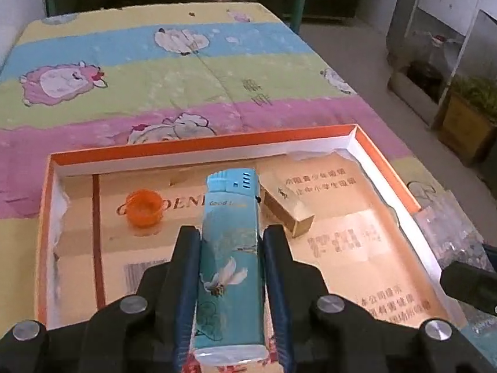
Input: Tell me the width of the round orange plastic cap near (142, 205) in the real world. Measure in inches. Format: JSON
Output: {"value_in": 1.2}
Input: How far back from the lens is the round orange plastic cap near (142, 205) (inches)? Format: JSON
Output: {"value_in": 10.9}
